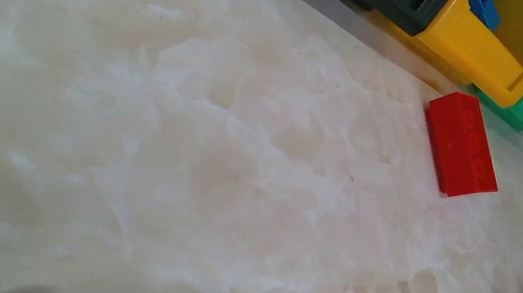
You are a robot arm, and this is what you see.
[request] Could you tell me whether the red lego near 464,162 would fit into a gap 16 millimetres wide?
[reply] no
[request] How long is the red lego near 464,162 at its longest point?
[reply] Around 62 millimetres, longest side.
